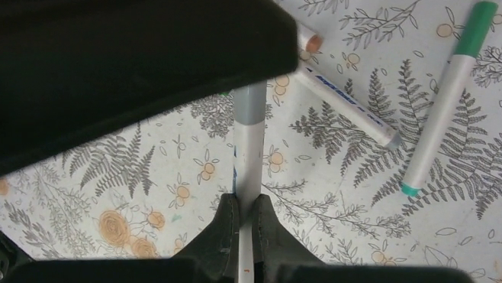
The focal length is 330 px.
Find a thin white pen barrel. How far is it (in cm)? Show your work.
Pixel: (461, 62)
Opposite edges: (412, 188), (464, 55)
Span in the image = sqrt((464 - 412)^2 + (188 - 55)^2) = 143 px
Physical span: about 8.6 cm
Distance from the camera = focal length * physical span / span in the image = 330 * 8.6 / 143 = 19.8 cm
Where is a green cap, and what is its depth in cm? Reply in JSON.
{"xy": [484, 11], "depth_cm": 18.9}
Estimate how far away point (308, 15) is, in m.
0.23
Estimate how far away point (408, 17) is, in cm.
21.0
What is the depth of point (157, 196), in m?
0.31
